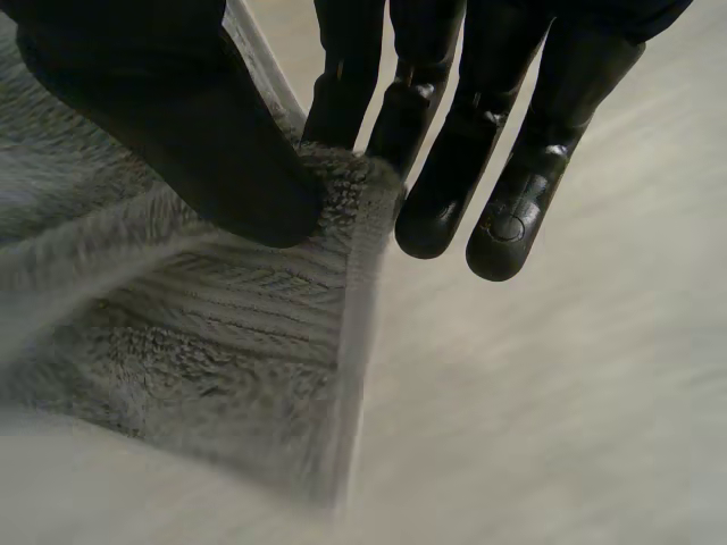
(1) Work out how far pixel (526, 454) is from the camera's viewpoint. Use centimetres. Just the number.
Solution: 54.2
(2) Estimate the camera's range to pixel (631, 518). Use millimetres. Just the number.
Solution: 531
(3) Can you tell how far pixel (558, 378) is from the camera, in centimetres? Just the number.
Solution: 56.9
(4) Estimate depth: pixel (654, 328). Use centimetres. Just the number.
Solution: 59.3
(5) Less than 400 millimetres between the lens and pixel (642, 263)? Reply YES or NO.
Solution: NO
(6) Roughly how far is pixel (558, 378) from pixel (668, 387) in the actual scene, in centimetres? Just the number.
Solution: 14.7
